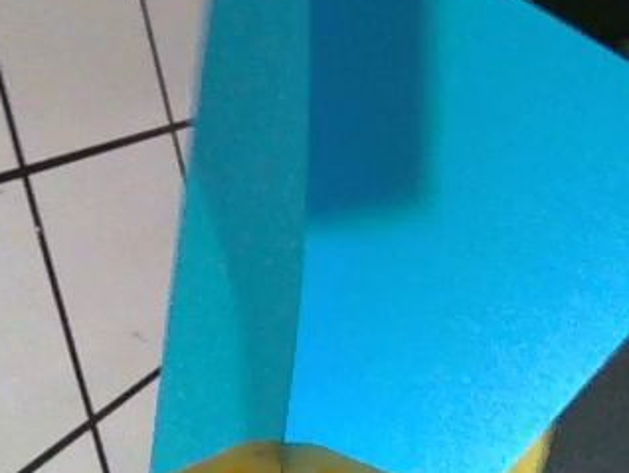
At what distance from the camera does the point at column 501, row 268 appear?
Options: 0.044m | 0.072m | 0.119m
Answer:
0.119m
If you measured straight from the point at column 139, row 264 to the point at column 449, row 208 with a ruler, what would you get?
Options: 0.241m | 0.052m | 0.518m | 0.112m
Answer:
0.241m
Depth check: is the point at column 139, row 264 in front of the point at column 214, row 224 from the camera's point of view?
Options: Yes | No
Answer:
No
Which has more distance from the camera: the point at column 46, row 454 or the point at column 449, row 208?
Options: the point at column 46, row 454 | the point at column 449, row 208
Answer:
the point at column 46, row 454
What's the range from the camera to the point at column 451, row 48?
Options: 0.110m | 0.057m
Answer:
0.110m
